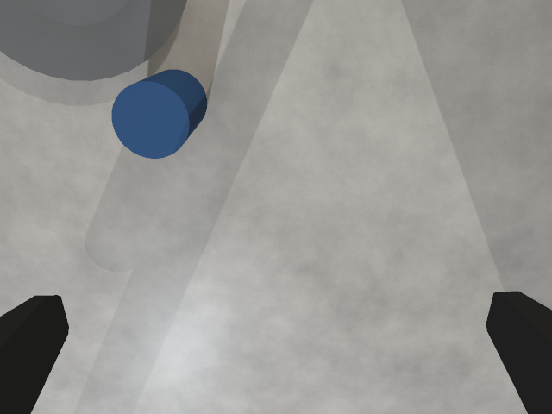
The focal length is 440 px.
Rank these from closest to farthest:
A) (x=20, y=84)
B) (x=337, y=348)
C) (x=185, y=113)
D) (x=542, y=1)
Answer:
(x=185, y=113)
(x=542, y=1)
(x=20, y=84)
(x=337, y=348)

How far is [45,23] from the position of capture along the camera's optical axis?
34.8cm

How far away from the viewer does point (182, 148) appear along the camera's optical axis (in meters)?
0.394

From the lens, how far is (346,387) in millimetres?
503

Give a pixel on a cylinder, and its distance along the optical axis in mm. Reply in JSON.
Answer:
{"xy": [159, 113], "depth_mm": 300}

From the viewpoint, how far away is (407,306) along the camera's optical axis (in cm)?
45.9

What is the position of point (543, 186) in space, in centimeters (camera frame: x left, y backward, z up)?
(-24.9, -40.6, 1.9)

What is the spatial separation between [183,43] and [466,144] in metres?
0.261

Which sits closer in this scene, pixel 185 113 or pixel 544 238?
pixel 185 113

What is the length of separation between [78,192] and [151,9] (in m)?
0.181

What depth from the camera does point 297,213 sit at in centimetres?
41.8

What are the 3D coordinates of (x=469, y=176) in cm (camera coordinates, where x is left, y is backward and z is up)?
(-17.8, -40.3, 2.8)

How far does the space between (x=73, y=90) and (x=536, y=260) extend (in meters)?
0.465

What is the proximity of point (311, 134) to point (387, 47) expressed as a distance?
0.094 metres

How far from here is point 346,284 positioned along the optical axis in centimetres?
44.9

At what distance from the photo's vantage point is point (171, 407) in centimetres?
51.6

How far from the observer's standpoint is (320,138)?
389 millimetres

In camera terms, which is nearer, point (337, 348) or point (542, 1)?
point (542, 1)
